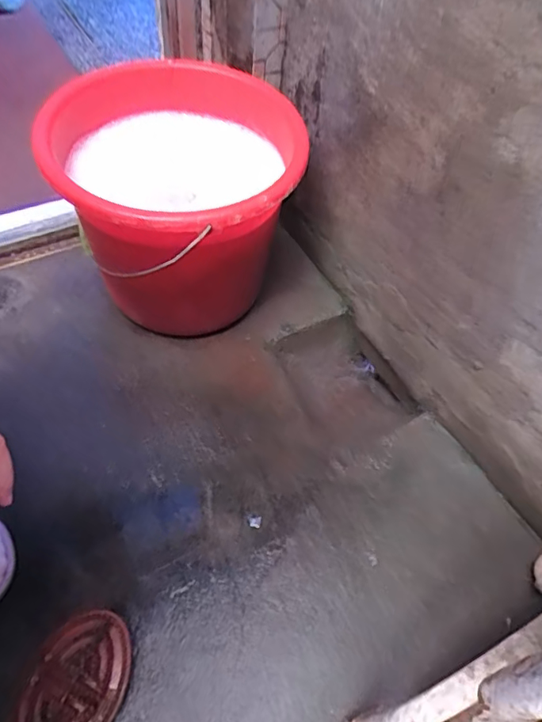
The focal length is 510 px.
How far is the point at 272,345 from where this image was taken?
0.829 m

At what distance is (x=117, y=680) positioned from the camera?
52.7 cm

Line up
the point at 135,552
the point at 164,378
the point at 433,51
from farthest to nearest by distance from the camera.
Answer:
1. the point at 164,378
2. the point at 135,552
3. the point at 433,51

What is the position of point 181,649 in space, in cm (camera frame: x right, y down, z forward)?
(-10.0, 32.4, 56.8)

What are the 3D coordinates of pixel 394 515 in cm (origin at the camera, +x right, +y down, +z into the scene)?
(16.5, 20.8, 67.9)

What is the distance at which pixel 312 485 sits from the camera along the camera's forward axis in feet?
2.290

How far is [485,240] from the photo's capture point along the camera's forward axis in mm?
571

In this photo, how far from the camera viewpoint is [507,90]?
46.8 centimetres

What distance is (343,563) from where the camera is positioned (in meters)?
0.636

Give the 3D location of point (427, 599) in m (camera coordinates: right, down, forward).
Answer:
(0.188, 0.288, 0.610)

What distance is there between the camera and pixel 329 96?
667mm

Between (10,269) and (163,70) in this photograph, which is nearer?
(163,70)

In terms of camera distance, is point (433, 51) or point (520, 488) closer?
point (433, 51)

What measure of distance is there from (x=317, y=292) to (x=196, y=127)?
32.3cm

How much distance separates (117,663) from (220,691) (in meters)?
0.115

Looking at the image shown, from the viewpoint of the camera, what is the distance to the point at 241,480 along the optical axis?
691mm

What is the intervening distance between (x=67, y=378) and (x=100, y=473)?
0.152 meters

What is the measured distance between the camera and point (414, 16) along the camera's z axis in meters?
0.473

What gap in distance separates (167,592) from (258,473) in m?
0.187

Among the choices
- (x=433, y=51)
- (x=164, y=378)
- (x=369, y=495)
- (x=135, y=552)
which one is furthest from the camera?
(x=164, y=378)

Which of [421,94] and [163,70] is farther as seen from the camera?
[163,70]

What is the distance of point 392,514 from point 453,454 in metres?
0.134

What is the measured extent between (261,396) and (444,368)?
26.8 cm
